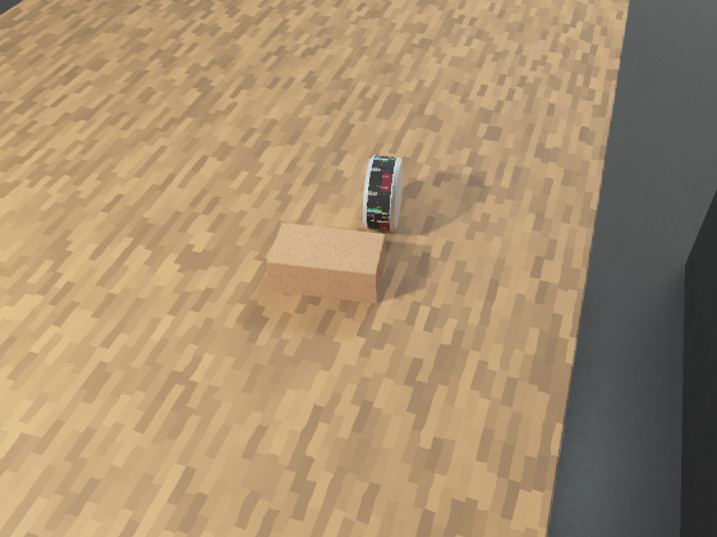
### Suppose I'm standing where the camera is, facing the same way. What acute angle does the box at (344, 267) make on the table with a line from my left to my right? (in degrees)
11

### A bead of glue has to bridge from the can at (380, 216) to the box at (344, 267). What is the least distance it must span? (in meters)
0.025

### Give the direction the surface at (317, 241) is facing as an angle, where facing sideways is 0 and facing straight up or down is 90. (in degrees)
90

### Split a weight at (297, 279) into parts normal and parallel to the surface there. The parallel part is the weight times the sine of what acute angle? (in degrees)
90

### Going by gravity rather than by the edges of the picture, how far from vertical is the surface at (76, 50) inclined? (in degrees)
90

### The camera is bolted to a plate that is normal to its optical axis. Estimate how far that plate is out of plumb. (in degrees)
46

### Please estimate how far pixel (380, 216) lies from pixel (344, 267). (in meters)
0.085

